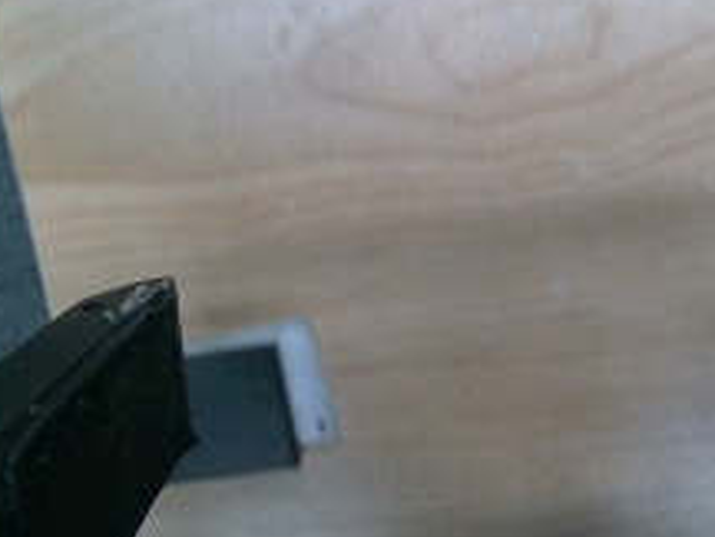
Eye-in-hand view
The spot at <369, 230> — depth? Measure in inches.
4.4 inches

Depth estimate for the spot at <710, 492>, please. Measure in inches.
4.3 inches

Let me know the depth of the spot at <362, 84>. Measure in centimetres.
10.8 centimetres

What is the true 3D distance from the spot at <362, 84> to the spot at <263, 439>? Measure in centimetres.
5.6 centimetres

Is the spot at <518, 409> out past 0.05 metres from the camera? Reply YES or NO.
YES

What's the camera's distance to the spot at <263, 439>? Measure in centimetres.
11.3 centimetres

